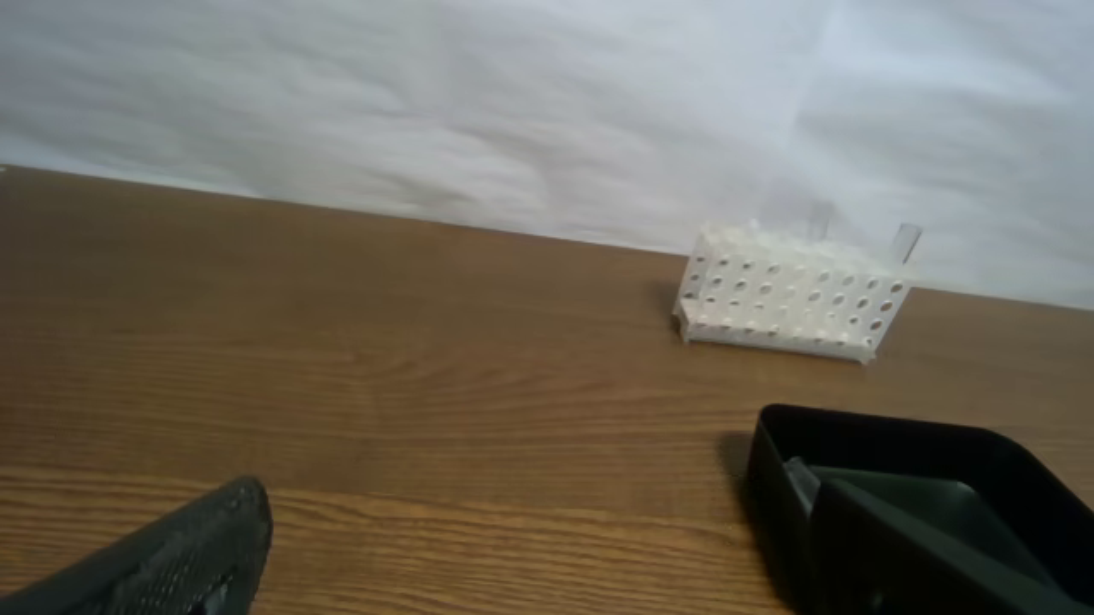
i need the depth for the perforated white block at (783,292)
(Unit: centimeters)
Close to 46.7 cm.
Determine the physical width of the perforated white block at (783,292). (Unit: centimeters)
About 9.6 cm across.
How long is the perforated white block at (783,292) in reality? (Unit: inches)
About 7.3 in, I think.
